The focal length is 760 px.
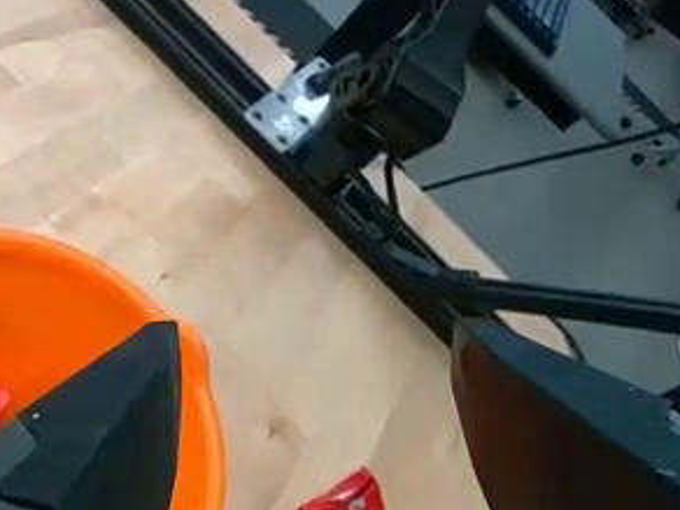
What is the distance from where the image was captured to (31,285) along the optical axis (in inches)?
12.57

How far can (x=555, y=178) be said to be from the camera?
342.8cm

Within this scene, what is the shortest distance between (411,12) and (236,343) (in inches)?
33.38

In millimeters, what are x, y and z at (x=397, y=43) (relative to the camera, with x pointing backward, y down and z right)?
(-616, -172, 44)

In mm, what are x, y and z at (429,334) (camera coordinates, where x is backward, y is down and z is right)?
(-710, 72, 79)

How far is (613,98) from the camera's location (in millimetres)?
1306

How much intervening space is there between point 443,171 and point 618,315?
216.3 cm

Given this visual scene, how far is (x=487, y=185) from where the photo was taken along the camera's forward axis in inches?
116.46

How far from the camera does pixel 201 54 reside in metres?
0.701

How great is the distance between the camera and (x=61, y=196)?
19.97 inches

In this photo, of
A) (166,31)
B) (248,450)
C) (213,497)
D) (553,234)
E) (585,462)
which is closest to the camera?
(585,462)

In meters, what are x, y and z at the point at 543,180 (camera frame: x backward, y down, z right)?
(-3.334, -0.320, 0.852)

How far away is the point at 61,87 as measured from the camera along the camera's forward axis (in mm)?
566

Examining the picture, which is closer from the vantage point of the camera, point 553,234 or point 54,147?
point 54,147

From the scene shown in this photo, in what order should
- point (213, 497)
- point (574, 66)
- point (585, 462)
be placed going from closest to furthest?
point (585, 462), point (213, 497), point (574, 66)

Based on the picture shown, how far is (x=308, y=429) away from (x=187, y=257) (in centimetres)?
15.4

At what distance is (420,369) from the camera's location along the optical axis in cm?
67.1

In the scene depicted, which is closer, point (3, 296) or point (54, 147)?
point (3, 296)

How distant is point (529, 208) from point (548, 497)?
3.081 metres

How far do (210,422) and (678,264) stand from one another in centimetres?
380.5

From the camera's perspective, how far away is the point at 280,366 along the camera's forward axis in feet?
1.834

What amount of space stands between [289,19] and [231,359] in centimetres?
238.8

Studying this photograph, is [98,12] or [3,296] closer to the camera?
[3,296]
